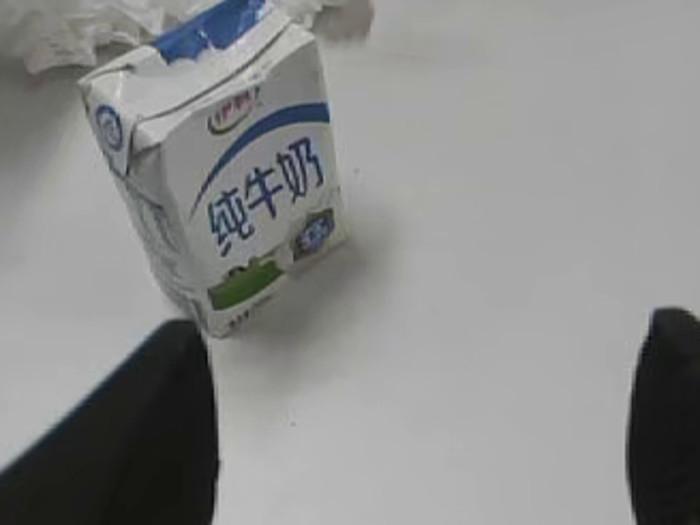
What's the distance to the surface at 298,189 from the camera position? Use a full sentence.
In camera coordinates, the surface at 298,189 has a depth of 35.9 cm.

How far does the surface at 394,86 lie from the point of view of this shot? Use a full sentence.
Measured from the camera, the surface at 394,86 is 44.7 cm away.

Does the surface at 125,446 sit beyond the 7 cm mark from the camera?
Yes

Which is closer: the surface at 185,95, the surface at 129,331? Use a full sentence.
Of the two, the surface at 185,95 and the surface at 129,331, the one nearest the camera is the surface at 185,95.

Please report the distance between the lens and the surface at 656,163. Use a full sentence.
The z-distance from the camera to the surface at 656,163 is 41.1 cm.

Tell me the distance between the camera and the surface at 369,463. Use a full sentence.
In camera coordinates, the surface at 369,463 has a depth of 34.9 cm.

